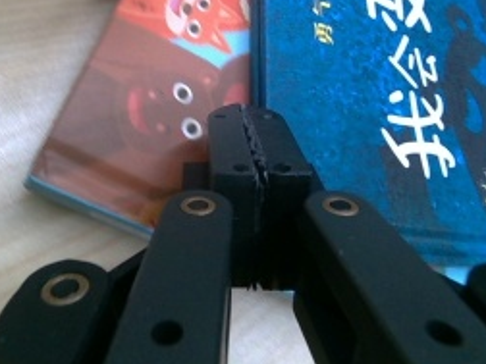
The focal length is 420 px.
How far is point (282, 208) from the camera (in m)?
0.078
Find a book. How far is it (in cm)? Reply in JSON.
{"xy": [164, 72], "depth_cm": 11.1}
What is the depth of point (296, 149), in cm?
8.5
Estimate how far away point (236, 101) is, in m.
0.115
